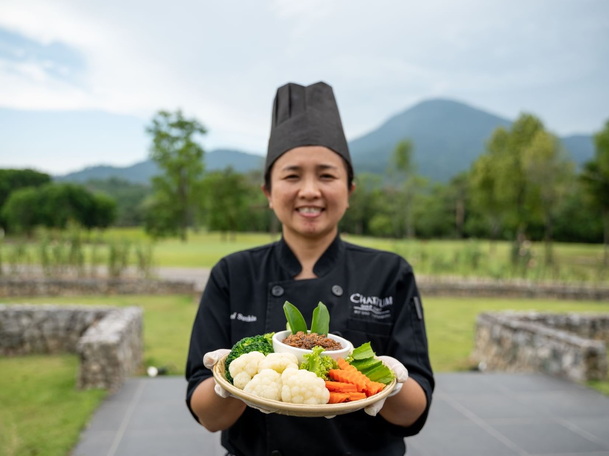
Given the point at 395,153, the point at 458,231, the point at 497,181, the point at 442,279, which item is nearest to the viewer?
the point at 442,279

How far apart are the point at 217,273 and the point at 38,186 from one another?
5319 cm

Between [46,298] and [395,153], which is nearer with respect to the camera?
[46,298]

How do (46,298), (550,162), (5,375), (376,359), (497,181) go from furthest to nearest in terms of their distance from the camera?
(497,181) → (550,162) → (46,298) → (5,375) → (376,359)

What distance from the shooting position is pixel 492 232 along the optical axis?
26781 mm

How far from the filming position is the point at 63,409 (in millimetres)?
3734

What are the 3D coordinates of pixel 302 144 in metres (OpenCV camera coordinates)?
(-0.01, -0.26, 1.39)

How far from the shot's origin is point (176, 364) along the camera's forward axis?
5363 millimetres

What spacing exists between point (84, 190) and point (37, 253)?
35.5 meters

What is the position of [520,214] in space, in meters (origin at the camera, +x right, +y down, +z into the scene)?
(10.67, -0.67, 22.20)

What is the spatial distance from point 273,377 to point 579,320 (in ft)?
24.9

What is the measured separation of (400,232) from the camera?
43.8 meters

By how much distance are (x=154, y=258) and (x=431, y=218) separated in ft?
105

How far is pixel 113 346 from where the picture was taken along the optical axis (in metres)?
4.25

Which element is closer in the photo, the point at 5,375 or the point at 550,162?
the point at 5,375

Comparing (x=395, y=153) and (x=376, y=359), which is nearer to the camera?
(x=376, y=359)

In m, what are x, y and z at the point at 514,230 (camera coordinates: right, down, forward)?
(14.11, 0.20, 30.23)

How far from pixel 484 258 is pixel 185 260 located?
10.8m

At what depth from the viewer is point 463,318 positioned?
8.45m

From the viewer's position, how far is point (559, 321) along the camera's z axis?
269 inches

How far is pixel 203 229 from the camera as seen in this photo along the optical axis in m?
44.2

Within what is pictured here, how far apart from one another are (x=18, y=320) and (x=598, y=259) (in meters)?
17.9

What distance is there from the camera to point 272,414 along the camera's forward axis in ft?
4.37
